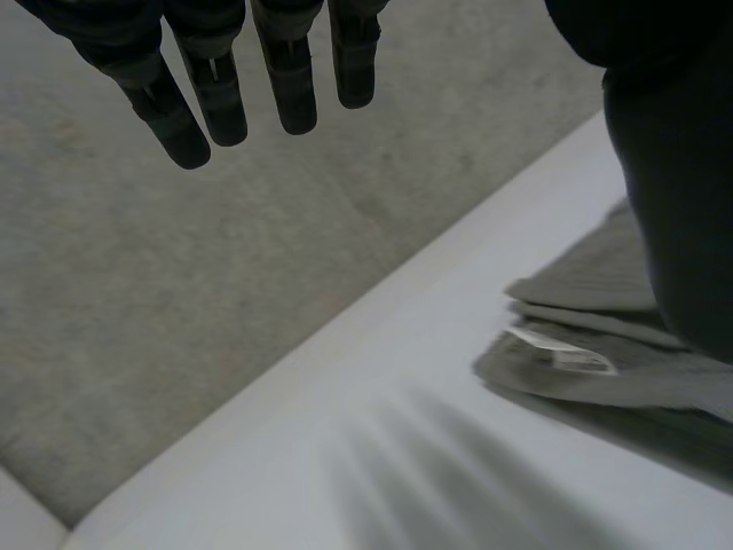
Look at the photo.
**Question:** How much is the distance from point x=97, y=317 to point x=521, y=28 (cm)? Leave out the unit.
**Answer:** 79.8

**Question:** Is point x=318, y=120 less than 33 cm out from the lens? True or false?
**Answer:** false

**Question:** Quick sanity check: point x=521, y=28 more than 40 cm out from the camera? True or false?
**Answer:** true

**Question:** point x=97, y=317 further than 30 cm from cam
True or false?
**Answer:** true

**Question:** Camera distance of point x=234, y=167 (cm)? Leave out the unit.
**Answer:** 63.1

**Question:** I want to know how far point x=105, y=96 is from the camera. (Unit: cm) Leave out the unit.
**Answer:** 57.6

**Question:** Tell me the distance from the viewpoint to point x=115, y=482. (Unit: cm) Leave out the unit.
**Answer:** 61.4

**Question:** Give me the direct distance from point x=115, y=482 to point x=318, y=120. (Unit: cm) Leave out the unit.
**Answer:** 58.6

